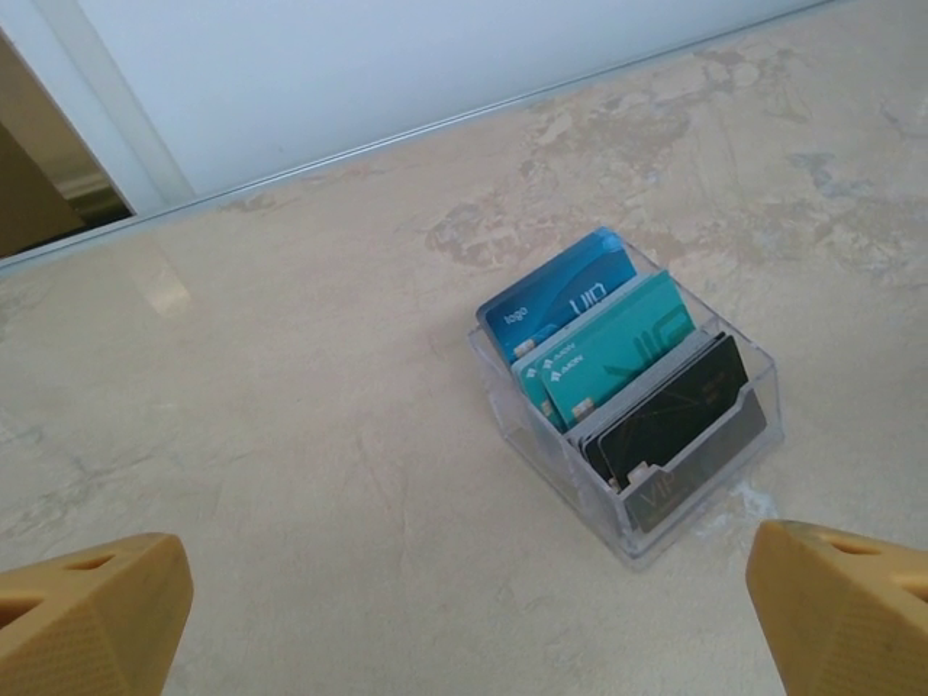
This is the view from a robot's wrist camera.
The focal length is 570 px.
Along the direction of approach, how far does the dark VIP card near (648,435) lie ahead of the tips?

about 5.2 inches

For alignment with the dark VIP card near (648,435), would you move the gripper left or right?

right

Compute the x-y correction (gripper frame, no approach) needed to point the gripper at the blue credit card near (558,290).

right 1.8 inches / down 1.0 inches

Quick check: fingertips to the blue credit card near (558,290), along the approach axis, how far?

about 7.5 inches

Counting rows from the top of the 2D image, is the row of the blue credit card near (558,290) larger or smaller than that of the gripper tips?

smaller

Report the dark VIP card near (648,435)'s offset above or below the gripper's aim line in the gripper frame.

down 2.7 inches

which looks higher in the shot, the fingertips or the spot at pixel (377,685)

the fingertips

